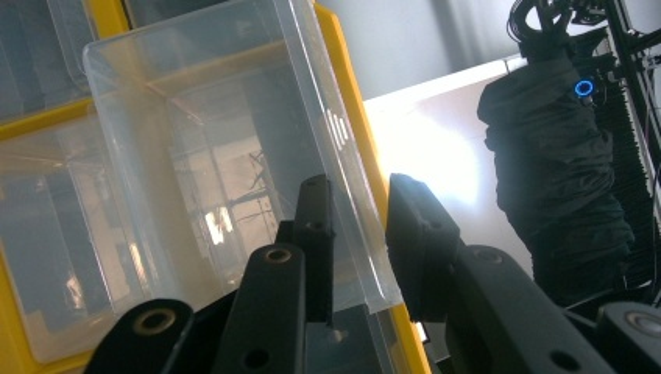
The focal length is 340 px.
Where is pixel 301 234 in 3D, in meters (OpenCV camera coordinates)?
(-0.006, 0.011, 0.078)

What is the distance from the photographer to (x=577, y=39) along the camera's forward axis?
4.539 feet

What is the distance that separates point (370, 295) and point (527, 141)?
151.7 cm

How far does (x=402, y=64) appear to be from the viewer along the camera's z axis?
1642 millimetres

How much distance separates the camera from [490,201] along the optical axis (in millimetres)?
1674

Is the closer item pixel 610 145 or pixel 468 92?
pixel 610 145

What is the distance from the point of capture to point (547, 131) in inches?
52.41

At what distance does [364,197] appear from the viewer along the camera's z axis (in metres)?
0.091

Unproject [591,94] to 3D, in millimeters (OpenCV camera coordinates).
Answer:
(1037, -365, 1332)

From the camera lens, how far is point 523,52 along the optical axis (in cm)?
145.3

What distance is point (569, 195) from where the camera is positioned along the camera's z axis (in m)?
1.329

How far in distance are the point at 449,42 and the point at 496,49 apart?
0.745 ft

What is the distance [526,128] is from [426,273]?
152.7cm

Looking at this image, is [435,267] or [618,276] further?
[618,276]

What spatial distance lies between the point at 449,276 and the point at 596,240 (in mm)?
1660

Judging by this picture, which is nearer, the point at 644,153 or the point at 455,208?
the point at 644,153

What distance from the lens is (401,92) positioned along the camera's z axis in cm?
166.2

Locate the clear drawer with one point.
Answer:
(225,156)
